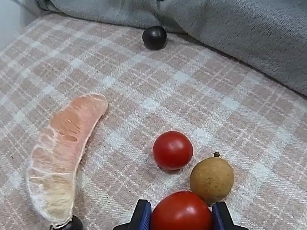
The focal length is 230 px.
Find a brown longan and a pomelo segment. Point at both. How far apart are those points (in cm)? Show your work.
Brown longan: pixel (212, 179), depth ≈ 12.4 cm
Pomelo segment: pixel (64, 160), depth ≈ 14.1 cm
Gap across the image ≈ 9.6 cm
Depth gap = 14.1 - 12.4 = 1.7 cm
Distance = √(gap across the image² + depth gap²) = √(9.6² + 1.7²) = 9.7 cm
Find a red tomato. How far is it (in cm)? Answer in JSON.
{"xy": [181, 219], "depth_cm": 11.1}
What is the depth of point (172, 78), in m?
0.188
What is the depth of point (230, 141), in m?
0.162
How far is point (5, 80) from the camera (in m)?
0.202
